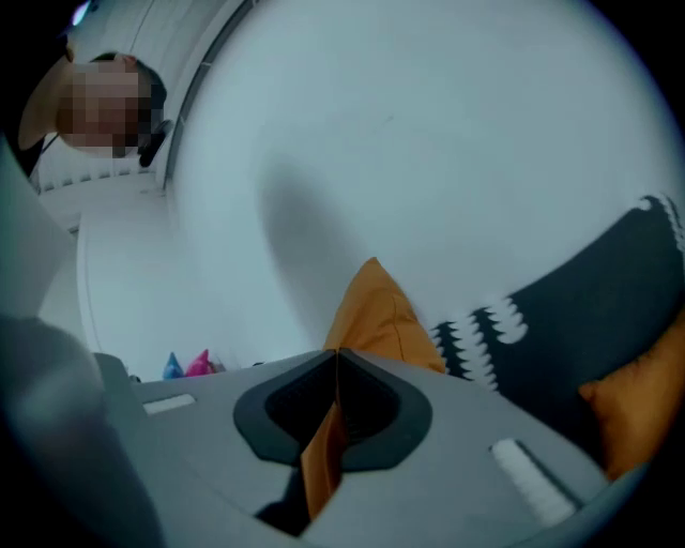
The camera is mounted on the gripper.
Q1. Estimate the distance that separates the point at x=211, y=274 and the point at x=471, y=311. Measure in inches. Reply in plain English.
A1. Going straight from the point at x=211, y=274 to the point at x=471, y=311 covers 43.8 inches.

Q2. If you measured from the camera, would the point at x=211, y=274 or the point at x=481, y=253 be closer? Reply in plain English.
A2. For the point at x=211, y=274 versus the point at x=481, y=253, closer to the camera is the point at x=481, y=253.

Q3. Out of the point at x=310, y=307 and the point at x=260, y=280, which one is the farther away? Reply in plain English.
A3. Checking the point at x=310, y=307 against the point at x=260, y=280, the farther from the camera turns out to be the point at x=260, y=280.

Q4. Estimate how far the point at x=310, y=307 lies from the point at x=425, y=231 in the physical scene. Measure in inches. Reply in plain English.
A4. Between the point at x=425, y=231 and the point at x=310, y=307, the distance is 12.8 inches.

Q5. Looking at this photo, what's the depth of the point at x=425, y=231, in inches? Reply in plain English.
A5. The depth at the point at x=425, y=231 is 9.7 inches.

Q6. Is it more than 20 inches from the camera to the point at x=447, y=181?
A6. No

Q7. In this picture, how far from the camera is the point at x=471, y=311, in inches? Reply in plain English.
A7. In this image, the depth of the point at x=471, y=311 is roughly 9.0 inches.

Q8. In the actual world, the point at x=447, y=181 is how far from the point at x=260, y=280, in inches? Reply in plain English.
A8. Measured point to point, the point at x=447, y=181 and the point at x=260, y=280 are 22.2 inches apart.

